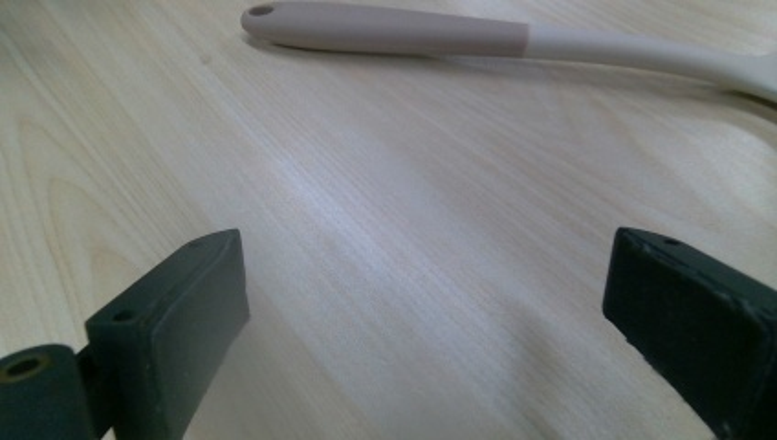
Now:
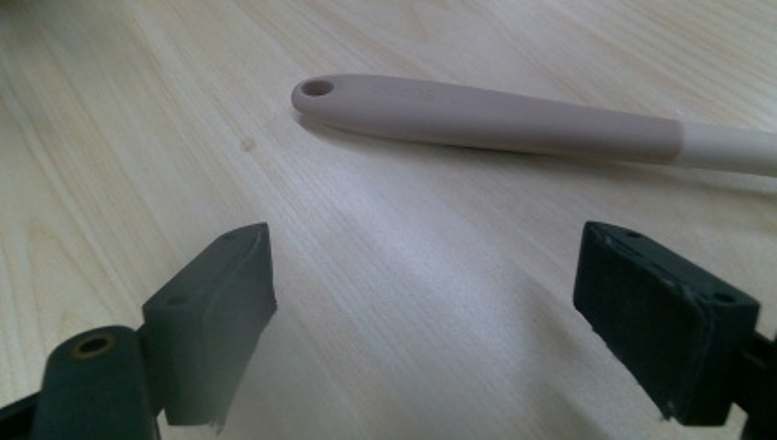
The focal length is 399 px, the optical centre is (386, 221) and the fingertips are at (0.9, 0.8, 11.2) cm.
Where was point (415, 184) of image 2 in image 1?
[338, 82]
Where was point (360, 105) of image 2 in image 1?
[293, 21]
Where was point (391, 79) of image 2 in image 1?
[318, 3]
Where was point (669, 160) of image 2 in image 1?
[519, 54]
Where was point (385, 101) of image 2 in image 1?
[313, 17]
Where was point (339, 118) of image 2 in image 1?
[278, 33]
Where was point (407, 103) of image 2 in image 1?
[329, 18]
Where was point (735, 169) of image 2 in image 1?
[570, 59]
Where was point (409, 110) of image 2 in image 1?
[331, 24]
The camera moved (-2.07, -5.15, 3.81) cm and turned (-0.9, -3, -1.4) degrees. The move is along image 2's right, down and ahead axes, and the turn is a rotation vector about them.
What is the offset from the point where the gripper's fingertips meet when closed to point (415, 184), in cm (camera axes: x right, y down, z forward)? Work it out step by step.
In image 1: (338, 82)
Lens distortion: small
Without the rotation = (338, 82) rotated by (0.9, 3, 1.4) degrees = (362, 75)
Disparity in y = 75 − 184 = -109 px
Pixels from centre = 75 − 221 = -146 px
Depth = (focal length × move down − pixels from centre × move ahead) / disparity = (399 × (-5.15) − (-146) × 3.81) / (-109) = (-2054.85 − (-556.26)) / (-109) = -1498.59 / (-109) = 13.7 cm
Right of the camera = (x − centre x) × depth / focal length = (415 − 386) × 13.7 / 399 = 1.0 cm
Down from the camera = (y − centre y) × depth / focal length = (184 − 221) × 13.7 / 399 = -1.3 cm
From the fingertips = (right, down, depth) − fingertips = (1.0, -1.3, 13.7) − (0.9, 0.8, 11.2) = (0.1, -2.1, 2.5) cm
Between the fingers? no
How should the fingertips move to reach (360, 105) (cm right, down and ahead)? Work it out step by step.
In image 1: (293, 21)
Lens distortion: small
Without the rotation = (293, 21) rotated by (0.9, 3, 1.4) degrees = (319, 13)
Disparity in y = 13 − 105 = -92 px
Pixels from centre = 13 − 221 = -208 px
Depth = (focal length × move down − pixels from centre × move ahead) / disparity = (399 × (-5.15) − (-208) × 3.81) / (-92) = (-2054.85 − (-792.48)) / (-92) = -1262.37 / (-92) = 13.7 cm
Right of the camera = (x − centre x) × depth / focal length = (360 − 386) × 13.7 / 399 = -0.9 cm
Down from the camera = (y − centre y) × depth / focal length = (105 − 221) × 13.7 / 399 = -4.0 cm
From the fingertips = (right, down, depth) − fingertips = (-0.9, -4.0, 13.7) − (0.9, 0.8, 11.2) = (-1.8, -4.8, 2.5) cm
Between the fingers? no
